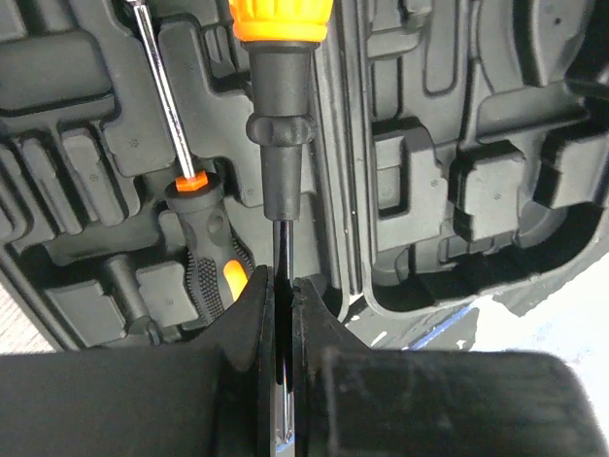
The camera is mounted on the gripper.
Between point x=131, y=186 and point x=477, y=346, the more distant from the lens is point x=477, y=346.
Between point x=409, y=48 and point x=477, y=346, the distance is 23.6 cm.
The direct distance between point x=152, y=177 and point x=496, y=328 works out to 26.6 cm.
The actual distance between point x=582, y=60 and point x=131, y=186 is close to 21.5 cm.
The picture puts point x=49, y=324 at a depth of 18.9 cm.
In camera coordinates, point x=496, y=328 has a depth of 31.4 cm.
